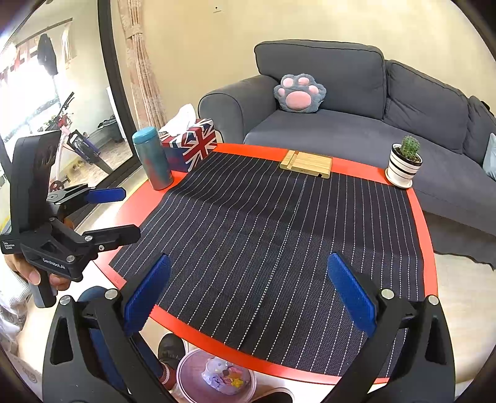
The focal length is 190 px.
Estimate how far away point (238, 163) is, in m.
0.51
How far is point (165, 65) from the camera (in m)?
1.03
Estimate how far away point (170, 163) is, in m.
0.49
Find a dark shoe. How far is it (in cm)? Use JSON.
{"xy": [171, 347], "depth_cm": 49.6}
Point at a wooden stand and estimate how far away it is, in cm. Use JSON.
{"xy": [312, 164], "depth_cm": 45.2}
